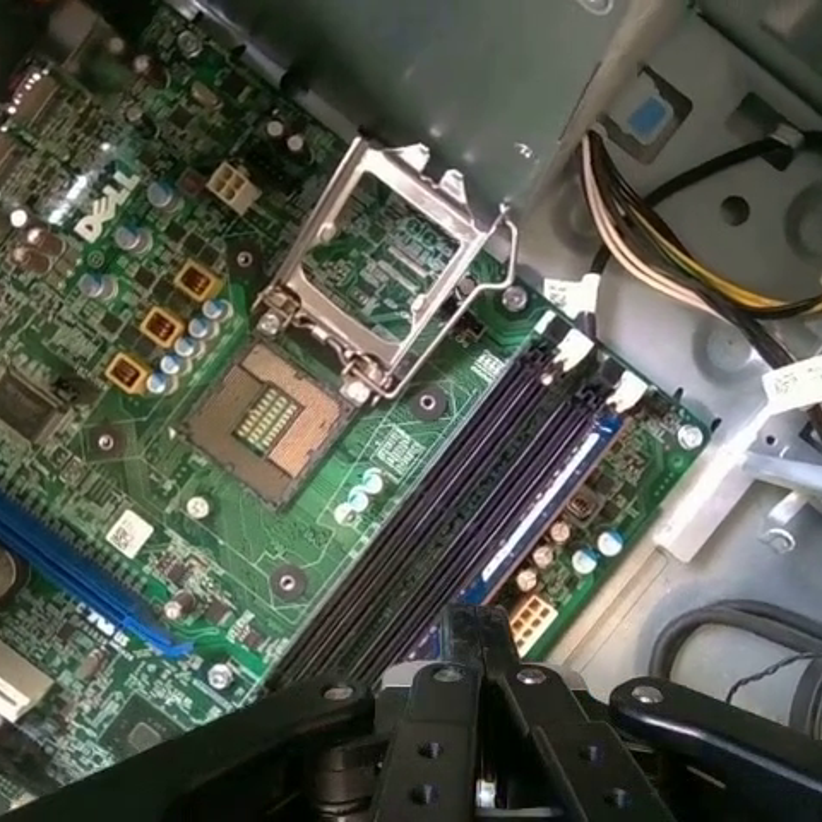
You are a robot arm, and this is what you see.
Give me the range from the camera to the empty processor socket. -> Approx. 0.220 meters.
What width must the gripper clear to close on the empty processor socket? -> Approx. 0.041 meters.
